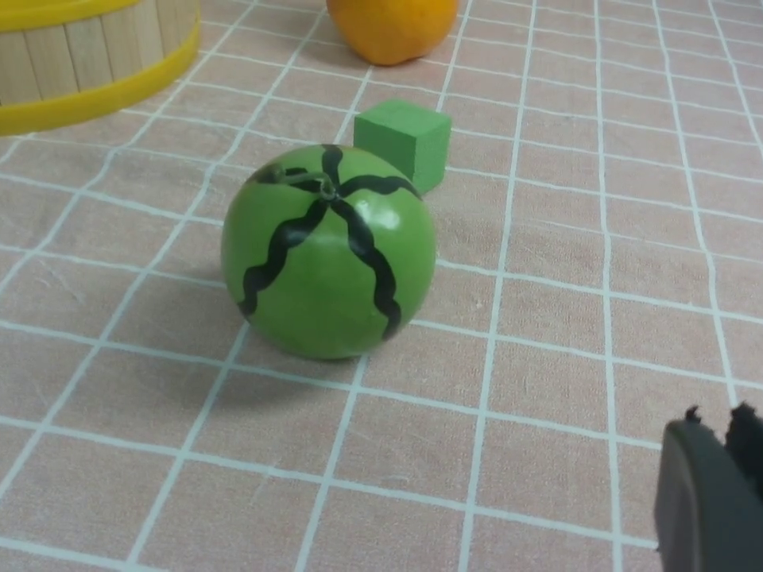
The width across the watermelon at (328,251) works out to 72 mm.
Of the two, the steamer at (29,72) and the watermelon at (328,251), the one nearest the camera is the watermelon.
